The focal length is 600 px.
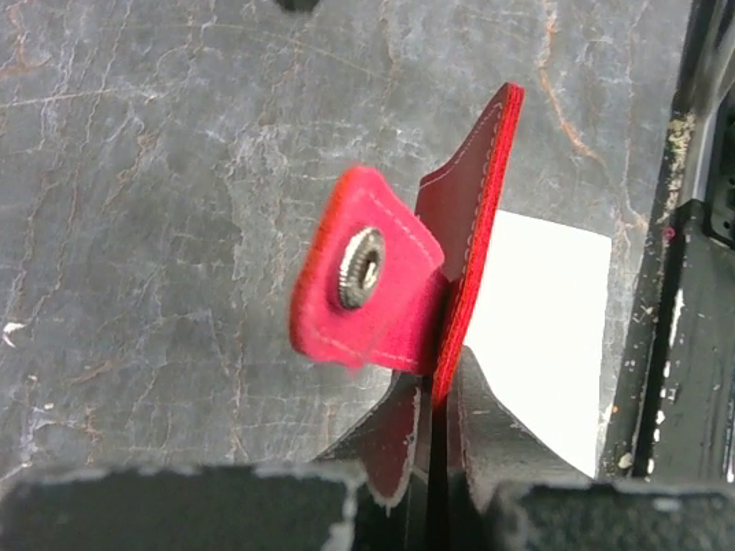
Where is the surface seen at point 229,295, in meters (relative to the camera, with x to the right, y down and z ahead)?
(-0.073, 0.011, 0.336)

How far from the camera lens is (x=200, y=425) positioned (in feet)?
1.033

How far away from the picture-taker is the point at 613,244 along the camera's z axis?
0.400 m

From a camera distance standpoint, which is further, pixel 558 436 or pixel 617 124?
pixel 617 124

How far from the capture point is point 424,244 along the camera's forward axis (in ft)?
0.339

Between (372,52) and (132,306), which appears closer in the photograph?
(132,306)

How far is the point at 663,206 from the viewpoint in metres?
0.420

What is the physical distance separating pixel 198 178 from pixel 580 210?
0.814ft

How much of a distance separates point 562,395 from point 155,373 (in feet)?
0.770

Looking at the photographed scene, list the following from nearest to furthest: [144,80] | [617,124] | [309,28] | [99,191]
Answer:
[99,191] → [144,80] → [309,28] → [617,124]

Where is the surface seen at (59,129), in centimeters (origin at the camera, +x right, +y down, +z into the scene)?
(-16.1, -7.7, 34.0)

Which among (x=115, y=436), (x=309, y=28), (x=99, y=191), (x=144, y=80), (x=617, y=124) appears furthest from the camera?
(x=617, y=124)

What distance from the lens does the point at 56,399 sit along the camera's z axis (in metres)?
0.305

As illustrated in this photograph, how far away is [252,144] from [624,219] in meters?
0.257

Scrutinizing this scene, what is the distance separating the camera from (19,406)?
0.989 ft

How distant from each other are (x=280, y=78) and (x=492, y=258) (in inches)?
6.78

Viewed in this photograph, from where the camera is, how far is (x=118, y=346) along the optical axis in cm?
31.7

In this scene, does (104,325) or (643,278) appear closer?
(104,325)

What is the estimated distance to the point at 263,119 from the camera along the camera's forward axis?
36.7cm

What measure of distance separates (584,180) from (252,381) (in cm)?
26.2

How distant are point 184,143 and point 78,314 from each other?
10.9cm

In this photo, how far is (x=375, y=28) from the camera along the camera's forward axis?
40.2cm

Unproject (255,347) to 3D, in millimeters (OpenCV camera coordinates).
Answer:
(-59, 39, 331)
